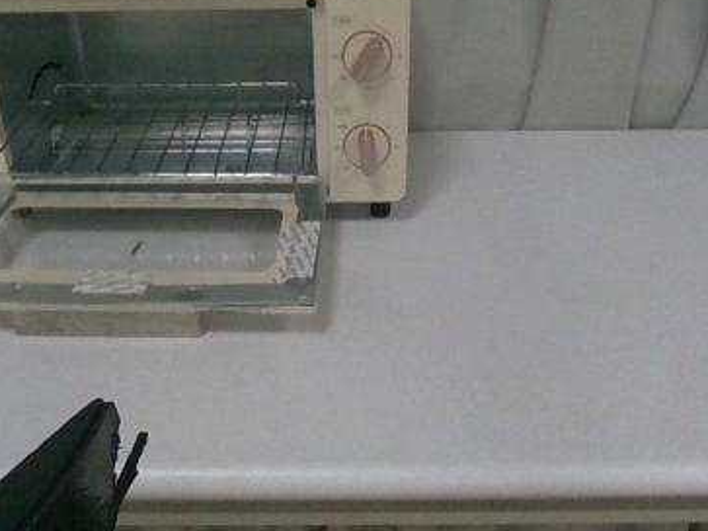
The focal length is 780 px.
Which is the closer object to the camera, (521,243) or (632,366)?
(632,366)

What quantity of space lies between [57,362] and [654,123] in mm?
629

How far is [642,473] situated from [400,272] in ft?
0.767

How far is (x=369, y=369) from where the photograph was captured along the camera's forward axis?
503 mm

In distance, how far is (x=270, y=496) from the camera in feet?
1.405

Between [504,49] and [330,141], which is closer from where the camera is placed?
[330,141]

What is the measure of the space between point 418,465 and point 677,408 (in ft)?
0.547

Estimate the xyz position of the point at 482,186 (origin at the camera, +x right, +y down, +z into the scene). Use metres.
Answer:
(0.121, -0.075, 0.732)

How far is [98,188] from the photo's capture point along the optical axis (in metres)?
0.628

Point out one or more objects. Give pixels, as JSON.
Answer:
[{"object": "oven", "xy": [166, 67]}]

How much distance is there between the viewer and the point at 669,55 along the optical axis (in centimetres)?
77.1

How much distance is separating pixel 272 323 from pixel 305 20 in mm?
316

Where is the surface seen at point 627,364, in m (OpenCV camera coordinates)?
(0.179, 0.064, 0.515)

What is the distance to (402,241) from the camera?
64.3 centimetres

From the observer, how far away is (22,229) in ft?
2.061

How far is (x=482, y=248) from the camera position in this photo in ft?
2.086

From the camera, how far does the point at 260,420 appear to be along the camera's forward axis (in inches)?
18.74
